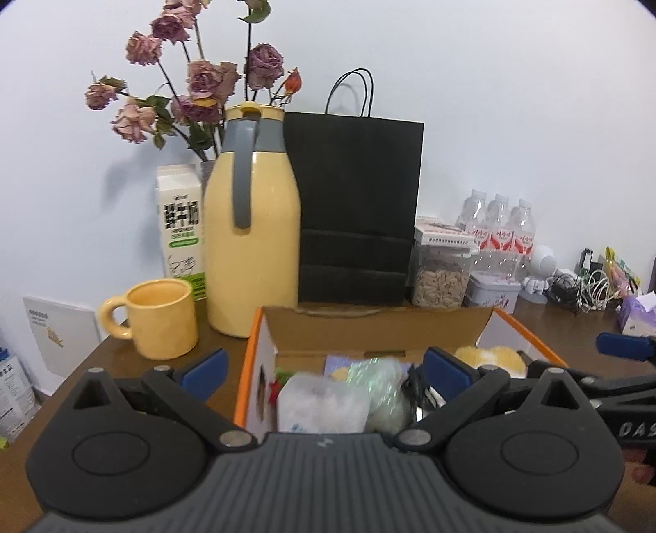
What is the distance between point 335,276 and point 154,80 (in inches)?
23.46

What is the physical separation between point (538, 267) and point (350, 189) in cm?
47.1

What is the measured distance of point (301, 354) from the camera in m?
0.377

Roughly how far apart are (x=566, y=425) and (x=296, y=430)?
6.94 inches

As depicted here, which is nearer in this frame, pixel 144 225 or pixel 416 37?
pixel 416 37

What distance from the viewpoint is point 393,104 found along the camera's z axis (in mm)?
534

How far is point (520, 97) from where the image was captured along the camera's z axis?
506 mm

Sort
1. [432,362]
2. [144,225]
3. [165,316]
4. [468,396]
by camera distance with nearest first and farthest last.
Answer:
1. [468,396]
2. [432,362]
3. [165,316]
4. [144,225]

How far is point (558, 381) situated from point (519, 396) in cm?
1.5

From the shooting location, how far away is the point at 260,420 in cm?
22.2

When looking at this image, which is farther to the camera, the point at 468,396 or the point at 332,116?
the point at 332,116

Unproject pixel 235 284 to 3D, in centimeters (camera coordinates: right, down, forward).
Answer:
(-11.7, 1.4, 38.4)

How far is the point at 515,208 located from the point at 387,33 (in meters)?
0.473

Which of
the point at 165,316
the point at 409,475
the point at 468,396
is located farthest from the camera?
the point at 165,316

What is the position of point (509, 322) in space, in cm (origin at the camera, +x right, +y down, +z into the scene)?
(24.7, 6.6, 35.4)

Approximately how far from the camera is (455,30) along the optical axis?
1.515 feet

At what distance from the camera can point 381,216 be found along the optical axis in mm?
499

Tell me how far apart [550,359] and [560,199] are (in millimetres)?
536

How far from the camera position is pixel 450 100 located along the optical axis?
524 millimetres

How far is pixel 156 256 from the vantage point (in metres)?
0.642

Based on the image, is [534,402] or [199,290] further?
[199,290]

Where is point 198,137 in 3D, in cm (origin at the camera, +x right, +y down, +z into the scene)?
(-21.5, -23.1, 45.0)

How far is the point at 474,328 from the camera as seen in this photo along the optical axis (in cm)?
39.4
